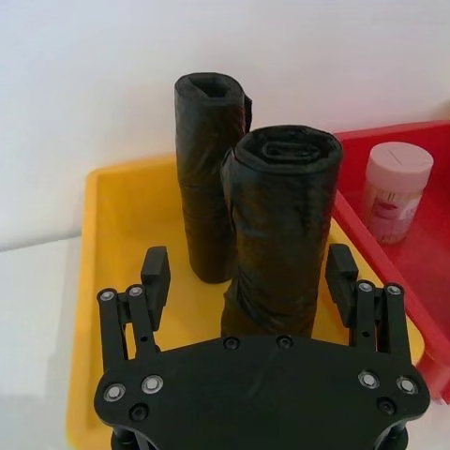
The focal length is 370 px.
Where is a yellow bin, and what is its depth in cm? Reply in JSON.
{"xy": [132, 208], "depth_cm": 36.4}
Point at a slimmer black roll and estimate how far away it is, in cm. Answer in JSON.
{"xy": [212, 102], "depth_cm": 21.7}
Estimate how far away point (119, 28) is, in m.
0.27
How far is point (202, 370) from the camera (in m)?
0.11
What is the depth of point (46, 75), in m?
0.27
